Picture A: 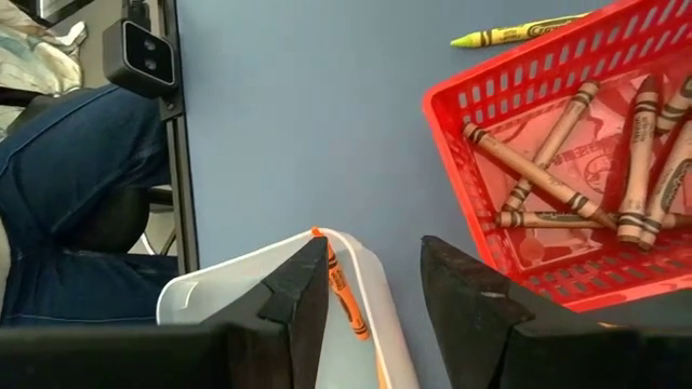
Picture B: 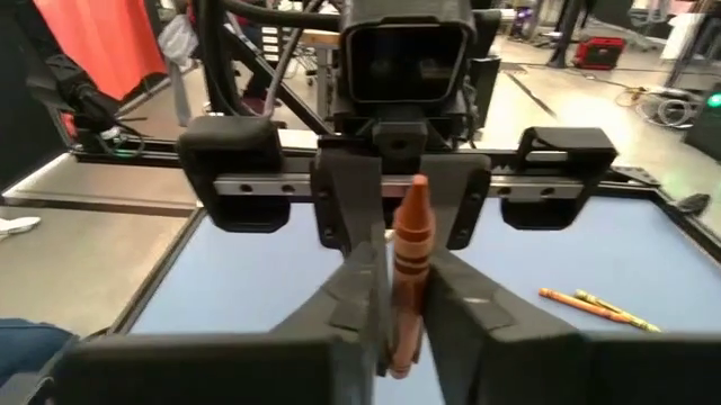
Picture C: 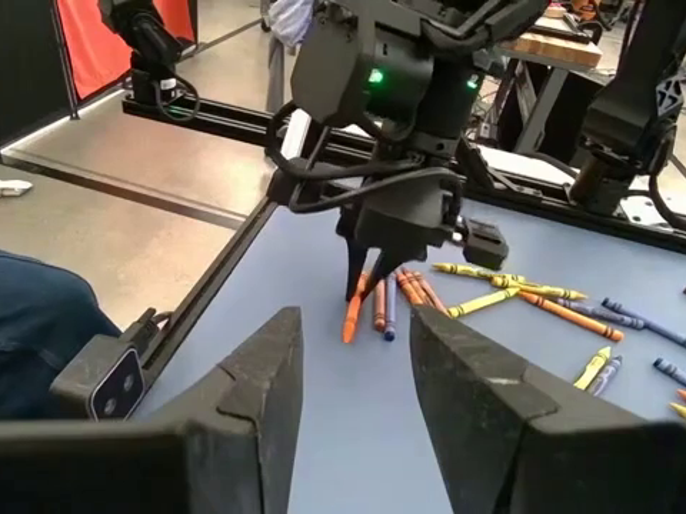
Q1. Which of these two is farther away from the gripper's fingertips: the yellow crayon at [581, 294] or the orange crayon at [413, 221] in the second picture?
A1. the yellow crayon

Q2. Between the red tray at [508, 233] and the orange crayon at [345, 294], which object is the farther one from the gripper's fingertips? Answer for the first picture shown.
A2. the red tray

